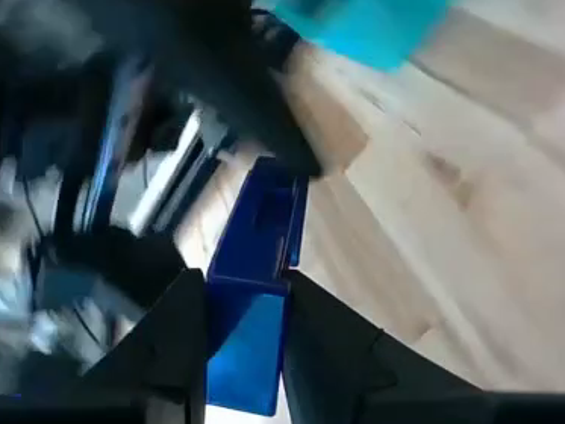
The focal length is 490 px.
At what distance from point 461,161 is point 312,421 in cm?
24.8

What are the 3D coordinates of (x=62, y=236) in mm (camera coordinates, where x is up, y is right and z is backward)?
(-10, -91, -192)

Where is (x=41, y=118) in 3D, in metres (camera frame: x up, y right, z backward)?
(0.034, -0.088, -0.167)

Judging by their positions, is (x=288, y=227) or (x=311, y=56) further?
(x=311, y=56)

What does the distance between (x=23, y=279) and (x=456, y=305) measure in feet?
0.688

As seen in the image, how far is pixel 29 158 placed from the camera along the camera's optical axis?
0.567ft

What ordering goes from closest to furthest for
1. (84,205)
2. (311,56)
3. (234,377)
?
1. (234,377)
2. (84,205)
3. (311,56)

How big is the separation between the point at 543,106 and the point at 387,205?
0.103 m

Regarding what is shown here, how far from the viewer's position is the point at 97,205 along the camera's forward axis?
0.622 ft

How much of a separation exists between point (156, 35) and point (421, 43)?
0.897 feet

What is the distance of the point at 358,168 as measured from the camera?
1.219ft

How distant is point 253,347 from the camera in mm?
92

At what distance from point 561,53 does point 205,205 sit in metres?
0.395

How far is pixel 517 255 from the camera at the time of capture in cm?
25.1

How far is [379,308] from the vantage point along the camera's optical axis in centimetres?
30.7

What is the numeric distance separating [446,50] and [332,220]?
0.448 feet

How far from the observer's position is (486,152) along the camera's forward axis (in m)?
0.286

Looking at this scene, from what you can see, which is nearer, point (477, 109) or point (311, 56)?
point (477, 109)

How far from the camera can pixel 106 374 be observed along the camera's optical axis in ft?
0.196

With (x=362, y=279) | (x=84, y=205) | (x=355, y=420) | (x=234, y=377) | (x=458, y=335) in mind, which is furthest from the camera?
(x=362, y=279)

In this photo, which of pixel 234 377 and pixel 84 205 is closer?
pixel 234 377

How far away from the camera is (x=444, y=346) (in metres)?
0.263

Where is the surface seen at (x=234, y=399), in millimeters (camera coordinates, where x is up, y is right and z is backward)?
(-37, -10, -97)
